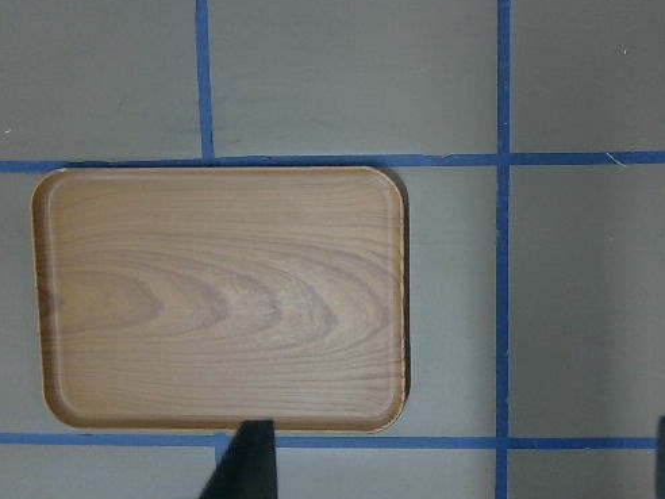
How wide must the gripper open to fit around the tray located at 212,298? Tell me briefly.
I'd put it at 8.8 in.
